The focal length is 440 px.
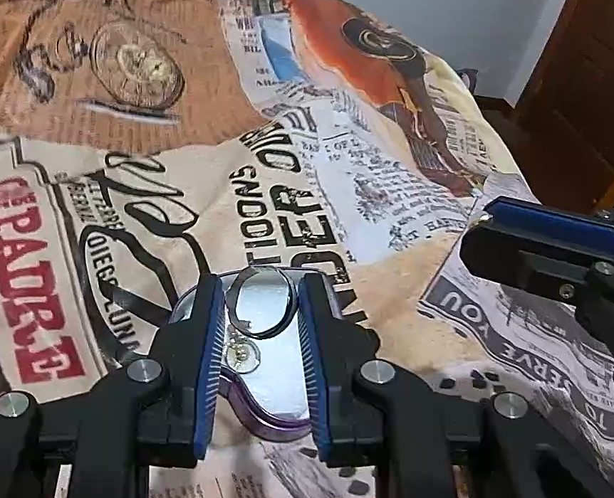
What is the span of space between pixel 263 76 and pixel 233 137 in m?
0.193

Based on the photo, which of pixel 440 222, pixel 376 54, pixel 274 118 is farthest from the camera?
pixel 376 54

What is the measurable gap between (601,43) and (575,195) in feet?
2.374

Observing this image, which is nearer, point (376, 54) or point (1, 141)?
point (1, 141)

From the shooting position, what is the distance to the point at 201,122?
497 mm

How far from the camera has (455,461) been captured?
7.1 cm

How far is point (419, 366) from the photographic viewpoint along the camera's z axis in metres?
0.246

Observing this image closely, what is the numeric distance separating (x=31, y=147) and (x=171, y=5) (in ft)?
1.251

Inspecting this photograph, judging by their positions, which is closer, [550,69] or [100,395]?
[100,395]

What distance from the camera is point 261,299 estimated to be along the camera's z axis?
254 millimetres

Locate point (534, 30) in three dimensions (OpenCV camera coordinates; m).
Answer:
(1.207, -1.056, 1.825)

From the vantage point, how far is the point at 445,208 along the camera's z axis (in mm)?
360

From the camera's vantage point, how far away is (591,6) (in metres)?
1.499

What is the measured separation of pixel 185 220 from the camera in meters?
0.305

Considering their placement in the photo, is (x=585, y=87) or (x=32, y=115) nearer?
(x=32, y=115)

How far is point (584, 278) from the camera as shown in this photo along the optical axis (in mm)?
111

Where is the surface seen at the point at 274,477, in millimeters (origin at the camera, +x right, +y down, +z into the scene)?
(-14, 124, 213)

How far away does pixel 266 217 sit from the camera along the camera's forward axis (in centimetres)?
31.9

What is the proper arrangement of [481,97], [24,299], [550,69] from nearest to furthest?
[24,299], [550,69], [481,97]

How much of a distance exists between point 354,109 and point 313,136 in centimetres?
9.9

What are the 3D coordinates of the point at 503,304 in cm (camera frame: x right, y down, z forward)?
(15.6, 4.8, 32.2)

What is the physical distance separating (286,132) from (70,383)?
0.290 metres

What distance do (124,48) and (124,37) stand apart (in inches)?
0.75
